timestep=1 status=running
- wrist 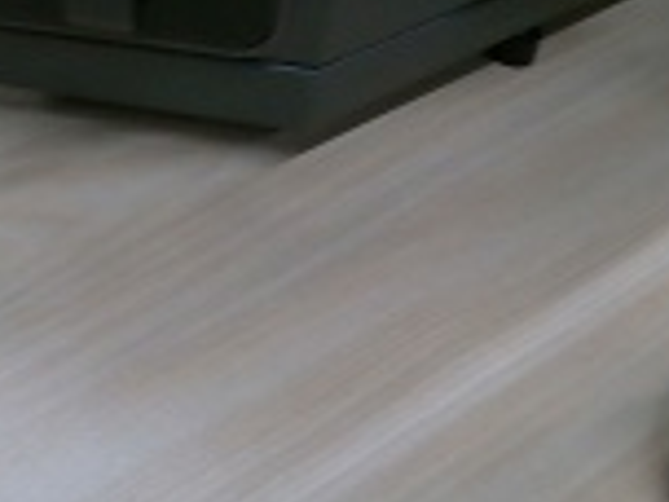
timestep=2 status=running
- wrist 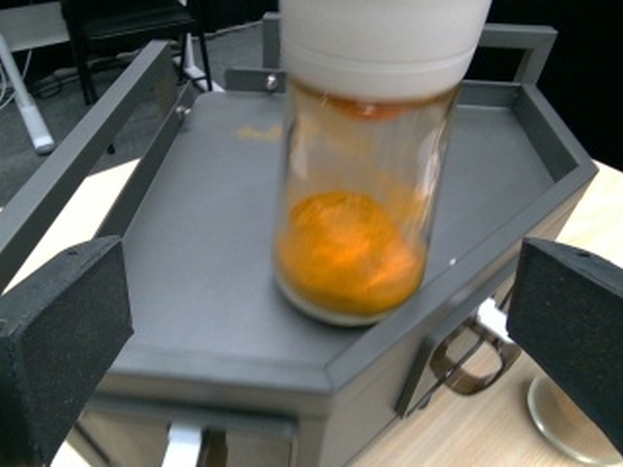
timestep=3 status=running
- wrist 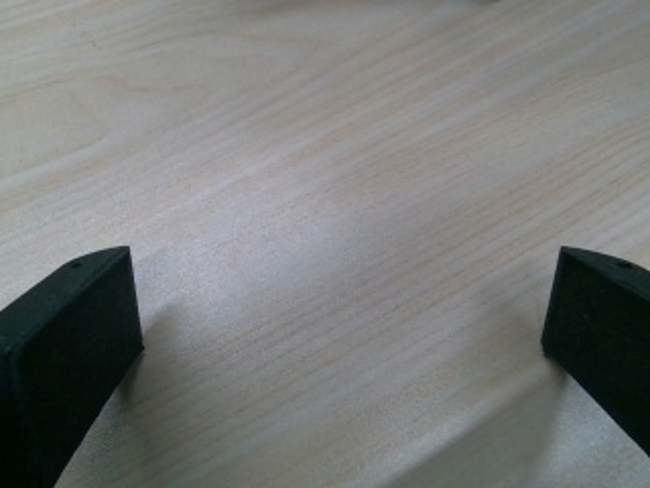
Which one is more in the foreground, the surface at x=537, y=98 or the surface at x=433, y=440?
the surface at x=433, y=440
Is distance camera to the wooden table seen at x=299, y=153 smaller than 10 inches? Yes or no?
yes
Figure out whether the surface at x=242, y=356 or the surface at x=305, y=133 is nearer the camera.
the surface at x=242, y=356
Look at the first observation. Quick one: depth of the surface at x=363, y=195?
9.8 inches
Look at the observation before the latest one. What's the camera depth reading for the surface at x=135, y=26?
74.1 inches
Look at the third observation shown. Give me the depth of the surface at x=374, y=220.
6.0 inches
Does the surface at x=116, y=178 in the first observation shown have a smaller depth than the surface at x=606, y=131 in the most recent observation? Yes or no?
no
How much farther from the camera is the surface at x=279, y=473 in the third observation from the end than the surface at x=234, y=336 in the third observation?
2.3 inches
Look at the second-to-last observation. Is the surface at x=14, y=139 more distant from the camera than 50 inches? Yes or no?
yes
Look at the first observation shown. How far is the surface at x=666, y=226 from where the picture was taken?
10.4 inches
